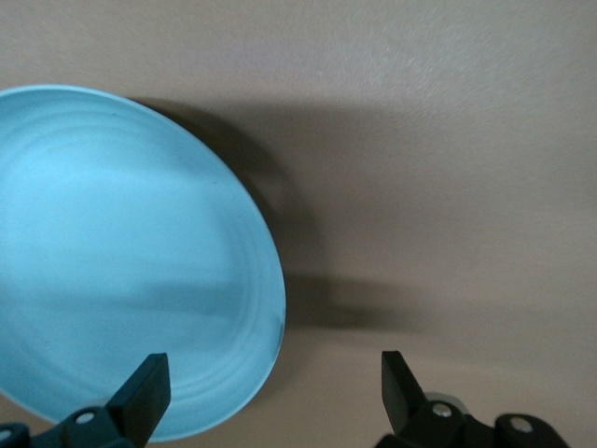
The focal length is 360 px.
How far away along the pointing direction is the plate at (120, 253) from the gripper fingertips? Give it in m.
Answer: Approximately 0.042 meters.
Compute the x-y correction (tool frame, no approach) needed to point the gripper at the plate at (120, 253). Give it in m.
Answer: 0.089 meters left and 0.040 meters up, then it's aligned.
